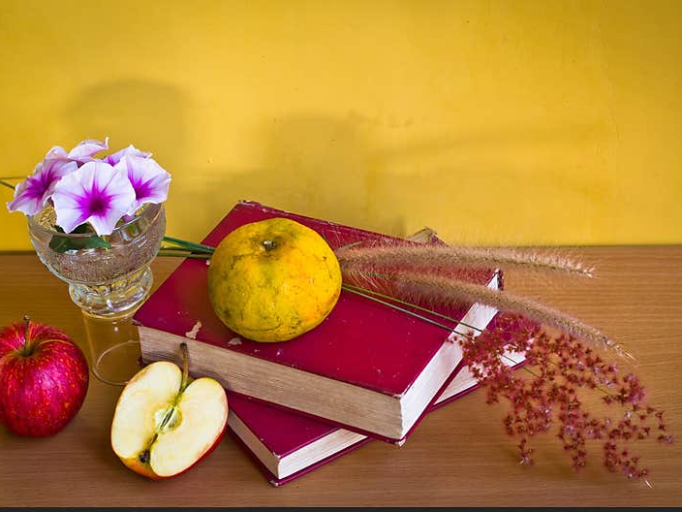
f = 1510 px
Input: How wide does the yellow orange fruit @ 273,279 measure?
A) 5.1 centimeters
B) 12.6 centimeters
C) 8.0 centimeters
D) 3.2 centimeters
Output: C) 8.0 centimeters
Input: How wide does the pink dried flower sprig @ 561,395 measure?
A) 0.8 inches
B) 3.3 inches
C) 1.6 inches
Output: B) 3.3 inches
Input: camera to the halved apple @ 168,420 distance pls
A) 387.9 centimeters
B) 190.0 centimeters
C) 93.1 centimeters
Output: C) 93.1 centimeters
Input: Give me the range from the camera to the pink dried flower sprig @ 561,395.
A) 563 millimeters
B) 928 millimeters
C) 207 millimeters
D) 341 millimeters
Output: B) 928 millimeters
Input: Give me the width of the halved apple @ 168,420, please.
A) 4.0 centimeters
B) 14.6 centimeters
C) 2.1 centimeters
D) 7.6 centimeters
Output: D) 7.6 centimeters
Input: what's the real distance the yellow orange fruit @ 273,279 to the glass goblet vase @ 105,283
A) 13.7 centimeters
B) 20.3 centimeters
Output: A) 13.7 centimeters
